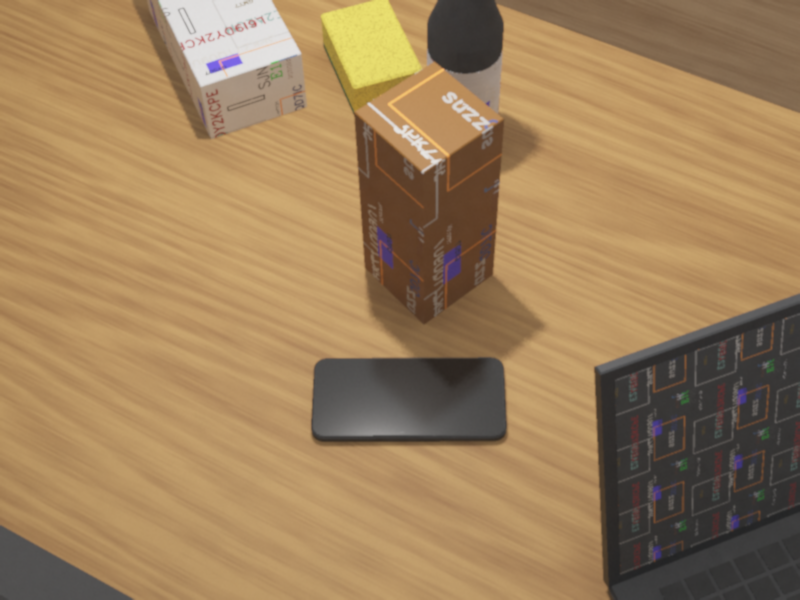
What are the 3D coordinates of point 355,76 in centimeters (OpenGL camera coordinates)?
(-3.8, 19.2, -111.5)

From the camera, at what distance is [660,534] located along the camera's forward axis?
866mm

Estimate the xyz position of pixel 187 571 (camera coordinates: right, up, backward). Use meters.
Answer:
(-0.148, -0.189, -0.906)

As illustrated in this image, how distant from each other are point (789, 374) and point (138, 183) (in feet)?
1.864

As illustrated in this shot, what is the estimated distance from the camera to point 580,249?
105.7 centimetres

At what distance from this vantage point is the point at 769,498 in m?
0.887

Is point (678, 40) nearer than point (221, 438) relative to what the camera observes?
No

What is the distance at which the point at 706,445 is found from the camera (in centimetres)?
82.9

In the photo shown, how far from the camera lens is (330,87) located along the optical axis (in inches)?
45.83

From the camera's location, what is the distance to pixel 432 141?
2.889ft

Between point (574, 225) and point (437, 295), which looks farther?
point (574, 225)

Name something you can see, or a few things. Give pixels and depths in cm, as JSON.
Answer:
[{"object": "box", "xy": [429, 189], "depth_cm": 88.5}]

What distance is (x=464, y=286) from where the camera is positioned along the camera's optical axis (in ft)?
3.352

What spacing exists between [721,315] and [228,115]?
0.446 m

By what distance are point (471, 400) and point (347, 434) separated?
9.6 cm

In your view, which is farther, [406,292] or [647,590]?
[406,292]

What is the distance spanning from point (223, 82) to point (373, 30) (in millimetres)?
150

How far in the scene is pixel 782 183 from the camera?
109.2 centimetres
